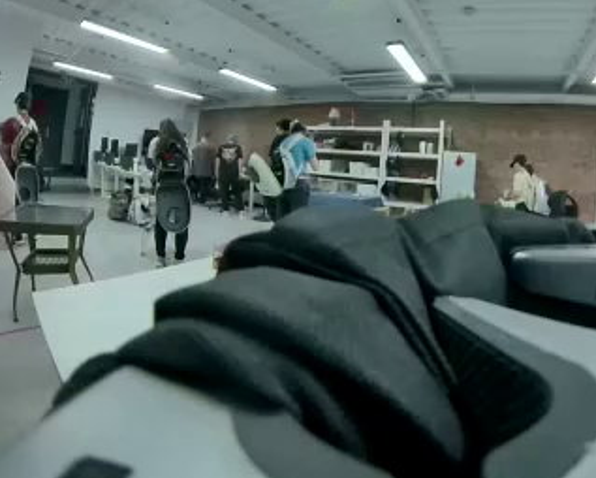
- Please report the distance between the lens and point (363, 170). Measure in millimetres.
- 4754 millimetres
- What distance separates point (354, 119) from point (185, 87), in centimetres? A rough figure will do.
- 355 centimetres
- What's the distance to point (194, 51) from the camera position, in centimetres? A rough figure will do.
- 437 centimetres
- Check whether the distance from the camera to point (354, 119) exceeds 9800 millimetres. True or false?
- False
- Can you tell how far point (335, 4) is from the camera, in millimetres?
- 2400 millimetres
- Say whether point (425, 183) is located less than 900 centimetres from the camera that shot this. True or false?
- True
